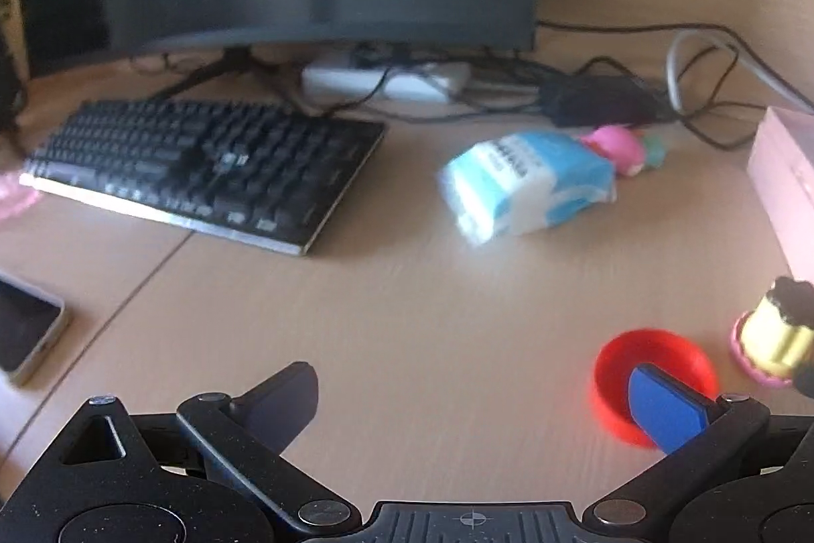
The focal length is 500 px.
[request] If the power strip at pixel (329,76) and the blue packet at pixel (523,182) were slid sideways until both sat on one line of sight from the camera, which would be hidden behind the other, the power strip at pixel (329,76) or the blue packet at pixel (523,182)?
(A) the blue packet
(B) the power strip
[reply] (B)
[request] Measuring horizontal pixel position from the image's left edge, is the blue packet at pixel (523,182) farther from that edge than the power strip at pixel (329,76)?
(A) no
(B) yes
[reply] (B)
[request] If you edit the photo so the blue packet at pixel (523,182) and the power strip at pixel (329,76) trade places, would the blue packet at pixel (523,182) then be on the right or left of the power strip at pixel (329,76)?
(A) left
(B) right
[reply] (A)
